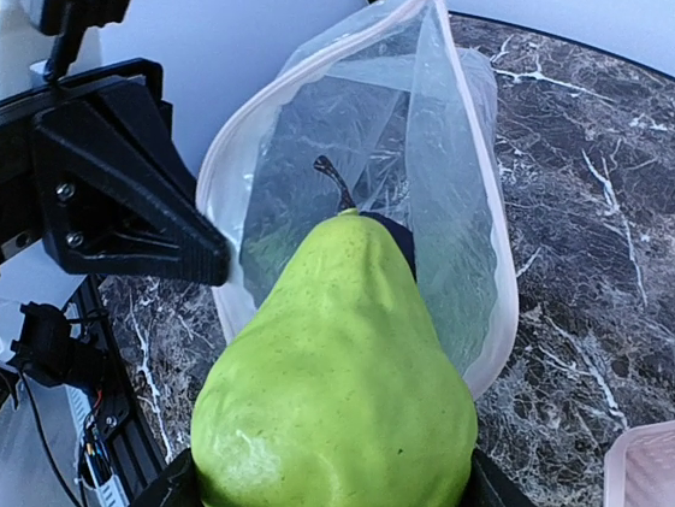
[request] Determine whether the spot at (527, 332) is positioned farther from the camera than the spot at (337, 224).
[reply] Yes
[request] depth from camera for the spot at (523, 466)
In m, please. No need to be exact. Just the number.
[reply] 0.25
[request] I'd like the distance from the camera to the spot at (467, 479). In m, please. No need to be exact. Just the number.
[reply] 0.08
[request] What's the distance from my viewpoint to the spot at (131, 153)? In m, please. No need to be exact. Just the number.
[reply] 0.11
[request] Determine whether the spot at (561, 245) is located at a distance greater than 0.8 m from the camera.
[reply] No
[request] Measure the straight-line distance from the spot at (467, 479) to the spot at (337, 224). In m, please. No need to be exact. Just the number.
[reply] 0.07
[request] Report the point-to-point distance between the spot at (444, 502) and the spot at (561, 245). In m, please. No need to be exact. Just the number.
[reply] 0.31
